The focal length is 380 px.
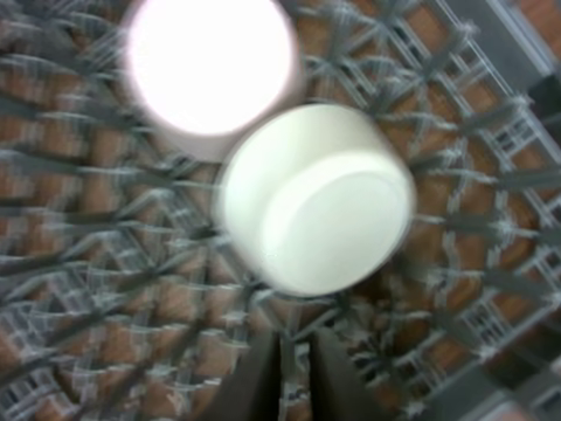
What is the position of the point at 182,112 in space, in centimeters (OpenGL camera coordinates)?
(-5.7, 5.7, -22.3)

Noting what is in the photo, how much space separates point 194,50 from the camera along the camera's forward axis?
222 mm

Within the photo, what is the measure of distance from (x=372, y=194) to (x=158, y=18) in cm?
16.1

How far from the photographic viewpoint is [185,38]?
22.2 cm

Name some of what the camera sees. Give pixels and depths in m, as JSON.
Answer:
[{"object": "rack", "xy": [531, 234], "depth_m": 0.290}]

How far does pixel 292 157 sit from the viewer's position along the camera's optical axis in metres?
0.208

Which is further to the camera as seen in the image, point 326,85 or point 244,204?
point 326,85

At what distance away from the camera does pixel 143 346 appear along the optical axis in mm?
303

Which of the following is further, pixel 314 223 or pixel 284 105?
pixel 284 105

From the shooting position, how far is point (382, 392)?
0.291 metres

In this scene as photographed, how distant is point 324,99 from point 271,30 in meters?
0.085

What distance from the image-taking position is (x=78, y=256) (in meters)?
0.301

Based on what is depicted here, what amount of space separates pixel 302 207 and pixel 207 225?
11.8cm

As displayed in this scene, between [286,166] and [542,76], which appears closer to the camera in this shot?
[286,166]

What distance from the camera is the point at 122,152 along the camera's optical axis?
303 millimetres

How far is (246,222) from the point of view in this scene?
0.217 meters

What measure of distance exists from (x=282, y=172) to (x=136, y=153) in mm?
153

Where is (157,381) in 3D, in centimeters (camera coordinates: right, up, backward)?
(-9.8, -13.7, -30.5)
